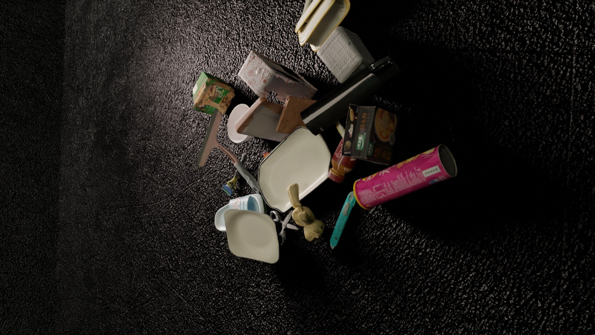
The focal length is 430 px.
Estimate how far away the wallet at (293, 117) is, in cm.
109.2
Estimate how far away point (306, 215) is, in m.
1.038
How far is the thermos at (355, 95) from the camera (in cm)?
97.1
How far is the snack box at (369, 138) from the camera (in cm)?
92.6
